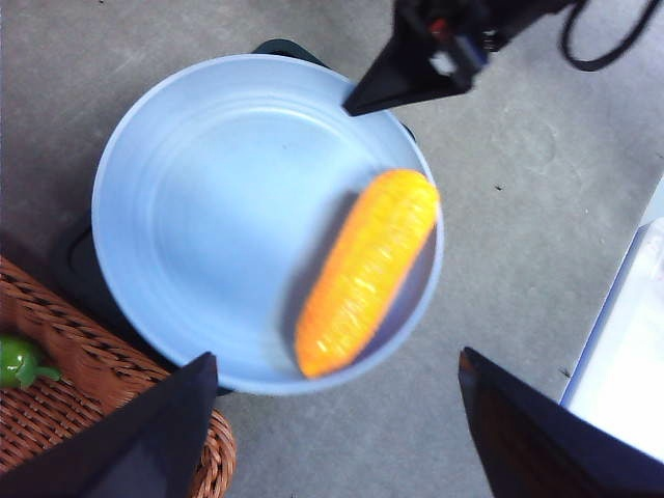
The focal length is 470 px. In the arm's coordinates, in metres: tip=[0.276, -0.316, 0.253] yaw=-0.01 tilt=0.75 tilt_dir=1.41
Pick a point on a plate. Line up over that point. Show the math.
Plate: at (209, 208)
Spot straight below the gripper: (297, 410)
Error right in the picture ≈ -0.065 m
Error up in the picture ≈ 0.125 m
Picture right, in the arm's axes = (cos(yaw), sin(yaw)) = (cos(-0.01), sin(-0.01)) = (1.000, -0.010)
Picture up, in the arm's axes = (-sin(yaw), cos(yaw)) = (0.010, 1.000)
Move = error right × picture right + error up × picture up = -0.065 × (1.000, -0.010) + 0.125 × (0.010, 1.000) = (-0.064, 0.126) m
Goal = tip + move = (0.276, -0.316) + (-0.064, 0.126) = (0.212, -0.190) m
Length of the move = √((-0.064)² + 0.126²) = 0.141 m
Lined up already (within 0.02 m)? 0.141 ≥ 0.02, so no
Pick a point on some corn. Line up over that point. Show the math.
Corn: at (363, 270)
Spot straight below the gripper: (297, 410)
Error right in the picture ≈ 0.033 m
Error up in the picture ≈ 0.075 m
Picture right, in the arm's axes = (cos(yaw), sin(yaw)) = (cos(-0.01), sin(-0.01)) = (1.000, -0.010)
Picture up, in the arm's axes = (-sin(yaw), cos(yaw)) = (0.010, 1.000)
Move = error right × picture right + error up × picture up = 0.033 × (1.000, -0.010) + 0.075 × (0.010, 1.000) = (0.034, 0.075) m
Goal = tip + move = (0.276, -0.316) + (0.034, 0.075) = (0.310, -0.241) m
Length of the move = √(0.034² + 0.075²) = 0.082 m
Lined up already (within 0.02 m)? 0.082 ≥ 0.02, so no
